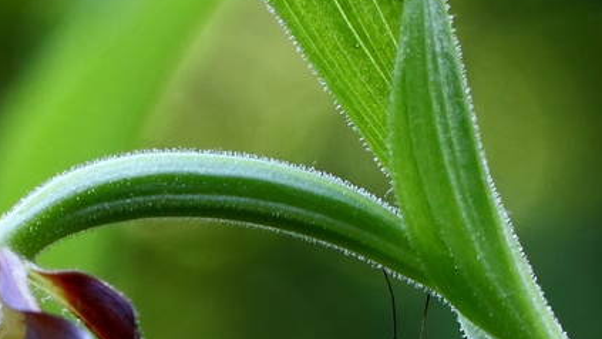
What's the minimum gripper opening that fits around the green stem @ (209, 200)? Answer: 0.4 cm.
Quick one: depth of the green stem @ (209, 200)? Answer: 16.5 cm.
